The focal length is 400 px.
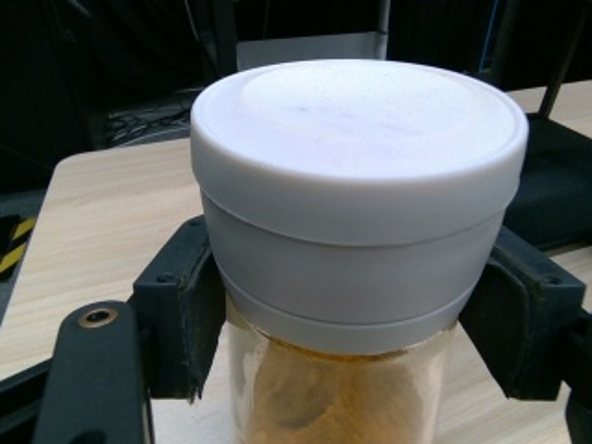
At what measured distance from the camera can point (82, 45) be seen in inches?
62.57

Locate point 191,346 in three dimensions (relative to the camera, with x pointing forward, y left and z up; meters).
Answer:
(0.073, 0.019, -0.023)

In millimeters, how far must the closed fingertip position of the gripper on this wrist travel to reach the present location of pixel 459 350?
166

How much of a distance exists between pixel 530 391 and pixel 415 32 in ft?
7.368

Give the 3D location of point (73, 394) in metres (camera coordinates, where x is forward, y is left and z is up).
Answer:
(0.052, 0.029, -0.022)

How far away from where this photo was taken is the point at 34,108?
1389 mm

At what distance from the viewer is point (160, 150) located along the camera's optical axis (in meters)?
0.459

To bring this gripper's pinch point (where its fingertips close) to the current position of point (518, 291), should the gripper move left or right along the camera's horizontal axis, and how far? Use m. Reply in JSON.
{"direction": "right", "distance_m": 0.028}

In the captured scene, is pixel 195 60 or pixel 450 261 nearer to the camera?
pixel 450 261

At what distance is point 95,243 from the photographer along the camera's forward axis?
1.076ft

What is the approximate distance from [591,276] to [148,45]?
6.813 feet

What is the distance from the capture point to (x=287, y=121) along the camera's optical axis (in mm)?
62

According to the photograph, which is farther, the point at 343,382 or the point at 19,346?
the point at 19,346

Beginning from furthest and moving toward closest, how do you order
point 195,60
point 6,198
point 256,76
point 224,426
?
point 195,60, point 6,198, point 224,426, point 256,76

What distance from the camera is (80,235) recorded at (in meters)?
0.336

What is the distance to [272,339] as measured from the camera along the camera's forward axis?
0.073 meters

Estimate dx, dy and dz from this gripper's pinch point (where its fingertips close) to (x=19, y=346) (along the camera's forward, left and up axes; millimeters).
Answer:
(135, 182, -69)

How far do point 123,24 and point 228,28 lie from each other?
78.61 inches

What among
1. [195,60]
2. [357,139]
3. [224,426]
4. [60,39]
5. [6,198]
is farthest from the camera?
[195,60]

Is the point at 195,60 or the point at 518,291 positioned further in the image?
the point at 195,60

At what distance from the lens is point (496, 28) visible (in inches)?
76.24

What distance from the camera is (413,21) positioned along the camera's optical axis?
6.480 feet

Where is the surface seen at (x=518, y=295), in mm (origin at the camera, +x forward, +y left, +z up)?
(72, -41, -13)

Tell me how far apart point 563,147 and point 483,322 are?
420 mm

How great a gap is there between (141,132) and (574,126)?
1880 millimetres

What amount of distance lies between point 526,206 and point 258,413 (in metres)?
0.322

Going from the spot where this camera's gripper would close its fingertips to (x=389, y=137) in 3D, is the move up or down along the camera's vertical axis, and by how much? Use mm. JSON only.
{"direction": "up", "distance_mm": 20}
